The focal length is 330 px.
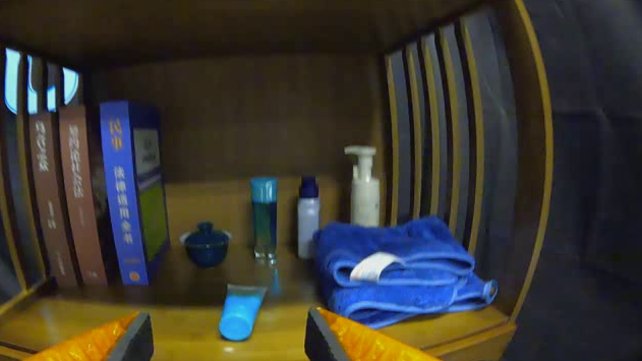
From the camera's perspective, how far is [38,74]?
335 mm

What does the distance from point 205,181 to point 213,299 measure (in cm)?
26.7

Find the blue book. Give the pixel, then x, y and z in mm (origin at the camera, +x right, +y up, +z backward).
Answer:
(129, 196), at (-239, -24, -370)

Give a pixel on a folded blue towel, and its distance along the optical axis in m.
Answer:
(398,268), 0.331 m

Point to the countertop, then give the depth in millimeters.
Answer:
(181, 335), 280 millimeters

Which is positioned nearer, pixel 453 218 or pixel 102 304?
pixel 102 304

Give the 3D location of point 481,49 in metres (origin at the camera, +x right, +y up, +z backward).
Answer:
(0.471, 0.398, -0.775)

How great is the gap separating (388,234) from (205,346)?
26.0 cm

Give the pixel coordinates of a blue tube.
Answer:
[242,311]

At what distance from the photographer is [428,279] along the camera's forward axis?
1.054 feet

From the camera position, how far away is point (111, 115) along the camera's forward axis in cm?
35.3

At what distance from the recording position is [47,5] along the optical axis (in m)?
0.206

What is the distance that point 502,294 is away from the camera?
31.1 centimetres

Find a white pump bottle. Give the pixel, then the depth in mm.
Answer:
(362, 188), 525 mm

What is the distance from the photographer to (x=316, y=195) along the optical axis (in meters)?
0.505

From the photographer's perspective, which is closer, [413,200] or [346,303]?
[346,303]

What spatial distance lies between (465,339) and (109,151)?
18.81 inches

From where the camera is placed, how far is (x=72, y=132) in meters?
0.330

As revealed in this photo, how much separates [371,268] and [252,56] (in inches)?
18.09

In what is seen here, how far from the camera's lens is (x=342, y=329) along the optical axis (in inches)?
4.97

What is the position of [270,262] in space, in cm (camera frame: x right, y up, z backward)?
(-7.3, -14.4, -49.2)

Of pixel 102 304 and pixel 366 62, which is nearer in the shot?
pixel 102 304
